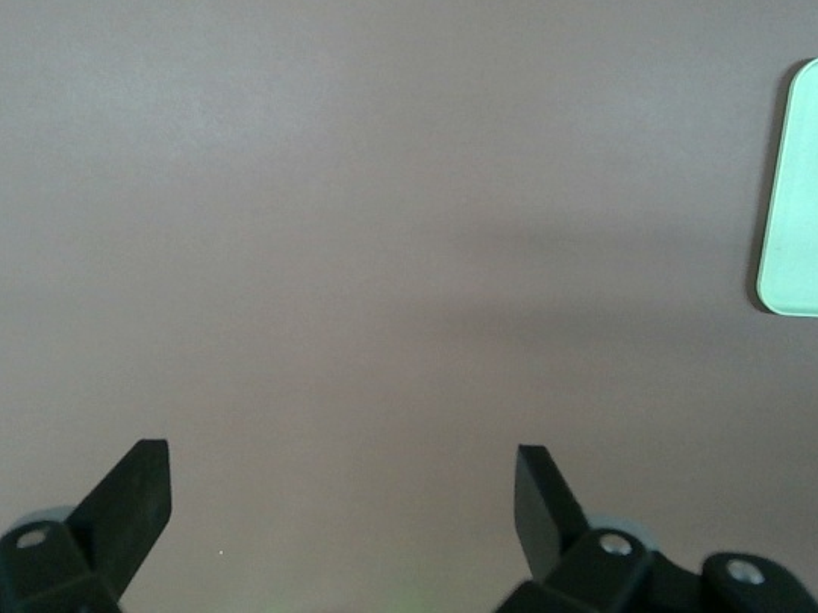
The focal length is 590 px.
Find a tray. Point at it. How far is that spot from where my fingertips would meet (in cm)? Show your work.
Where the fingertips would meet: pixel (343, 478), depth ≈ 16.4 cm
Tray: pixel (817, 188), depth ≈ 60.5 cm
Ahead = object depth - fingertip depth = 60.5 - 16.4 = 44.1 cm
Right of the fingertips ≈ 46.5 cm
Down from the fingertips ≈ -13.3 cm
Distance = √(ahead² + right² + down²) = √(44.1² + 46.5² + (-13.3)²) = 65.5 cm
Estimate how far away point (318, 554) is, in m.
0.670
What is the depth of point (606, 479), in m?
0.656
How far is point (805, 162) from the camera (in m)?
0.601
